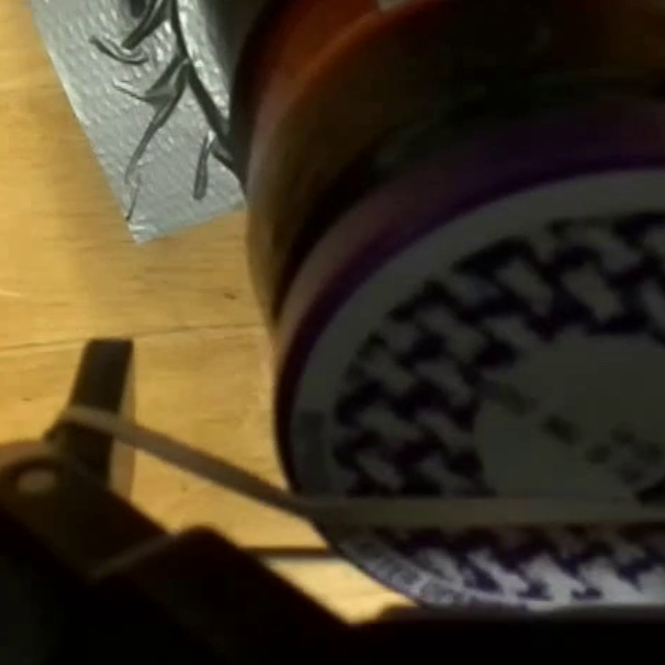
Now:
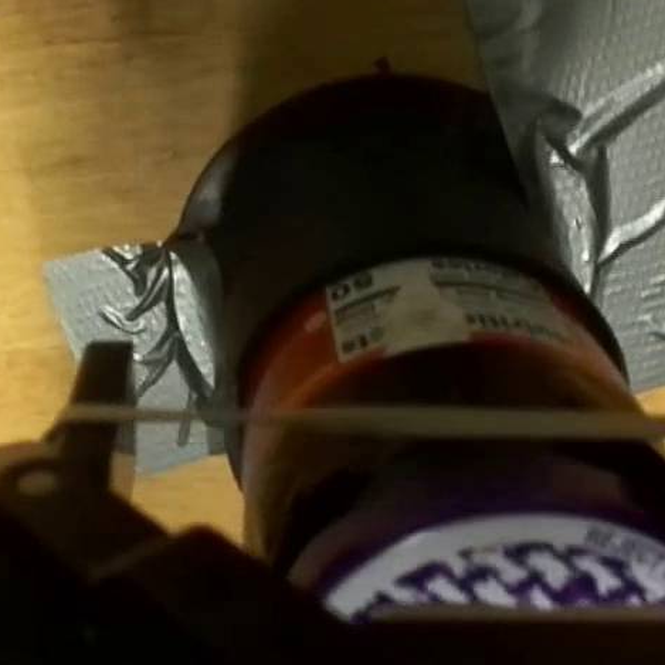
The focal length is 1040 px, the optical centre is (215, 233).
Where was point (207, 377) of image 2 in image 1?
[223, 109]
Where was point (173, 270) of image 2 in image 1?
out of view
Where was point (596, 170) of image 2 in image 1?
out of view
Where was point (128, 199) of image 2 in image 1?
out of view
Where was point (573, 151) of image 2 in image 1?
out of view
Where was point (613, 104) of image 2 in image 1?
out of view
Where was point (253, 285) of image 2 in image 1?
out of view
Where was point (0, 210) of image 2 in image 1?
out of view
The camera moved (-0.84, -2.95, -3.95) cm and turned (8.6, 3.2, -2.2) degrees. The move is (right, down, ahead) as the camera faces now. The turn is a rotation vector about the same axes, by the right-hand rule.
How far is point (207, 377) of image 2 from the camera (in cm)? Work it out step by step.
In image 1: (223, 109)
Lens distortion: small
With the camera's turn undone = (223, 109) rotated by (-8.6, -3.2, 2.2) degrees = (167, 265)
Shift in y = 265 − 377 = -112 px
Pixels from centre = 265 − 233 = 32 px
Depth = (focal length × move down − pixels from centre × move ahead) / shift = (1040 × (-2.95) − 32 × (-3.95)) / (-112) = (-3068 − (-126.4)) / (-112) = -2941.6 / (-112) = 26.3 cm
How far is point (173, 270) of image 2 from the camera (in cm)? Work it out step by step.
In image 1: out of view, so can't triangulate
Depth ≈ 26.2 cm
